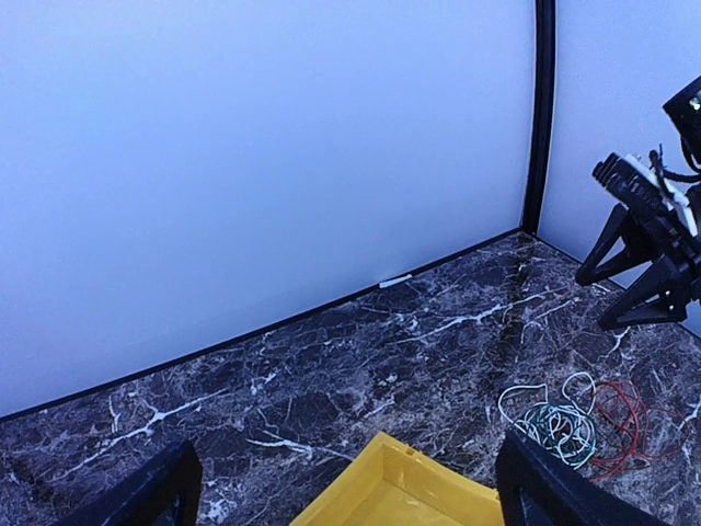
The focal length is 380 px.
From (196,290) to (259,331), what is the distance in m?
0.124

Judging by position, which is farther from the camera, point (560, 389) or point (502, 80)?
point (502, 80)

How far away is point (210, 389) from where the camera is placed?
0.465 metres

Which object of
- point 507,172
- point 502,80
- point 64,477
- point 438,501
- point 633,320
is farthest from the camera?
point 507,172

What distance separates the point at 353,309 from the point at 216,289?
210 millimetres

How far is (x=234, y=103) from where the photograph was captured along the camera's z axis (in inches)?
16.52

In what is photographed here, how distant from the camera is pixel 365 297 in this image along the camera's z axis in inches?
23.84

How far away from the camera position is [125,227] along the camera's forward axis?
0.422 m

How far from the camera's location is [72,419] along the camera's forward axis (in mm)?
414

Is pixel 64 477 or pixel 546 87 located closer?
pixel 64 477

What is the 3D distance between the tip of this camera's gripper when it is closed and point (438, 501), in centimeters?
27.3

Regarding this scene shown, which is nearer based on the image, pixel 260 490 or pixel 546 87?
pixel 260 490

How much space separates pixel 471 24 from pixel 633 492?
69.1 cm

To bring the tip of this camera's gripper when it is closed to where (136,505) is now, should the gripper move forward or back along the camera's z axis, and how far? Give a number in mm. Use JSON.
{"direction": "back", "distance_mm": 36}

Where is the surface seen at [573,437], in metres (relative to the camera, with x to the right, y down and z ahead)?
(0.251, 0.187, 0.324)

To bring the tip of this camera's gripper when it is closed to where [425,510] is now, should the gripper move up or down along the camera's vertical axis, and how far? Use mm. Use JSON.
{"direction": "down", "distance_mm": 185}

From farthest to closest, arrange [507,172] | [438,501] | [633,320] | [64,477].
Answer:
[507,172] > [64,477] > [438,501] > [633,320]

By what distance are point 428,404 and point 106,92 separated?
0.525 m

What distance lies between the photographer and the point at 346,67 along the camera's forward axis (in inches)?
18.14

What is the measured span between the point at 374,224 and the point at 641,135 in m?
0.512

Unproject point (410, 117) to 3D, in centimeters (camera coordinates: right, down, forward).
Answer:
(10.5, -22.4, 54.1)

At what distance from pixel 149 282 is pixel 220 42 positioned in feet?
1.063

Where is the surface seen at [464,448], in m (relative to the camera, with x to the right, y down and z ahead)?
(0.134, 0.200, 0.361)

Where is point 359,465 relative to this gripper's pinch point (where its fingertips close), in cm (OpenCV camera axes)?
(1.3, 11.5, 19.3)

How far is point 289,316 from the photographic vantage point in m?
0.604

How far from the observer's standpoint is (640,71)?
438mm

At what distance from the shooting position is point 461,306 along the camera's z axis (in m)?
0.561
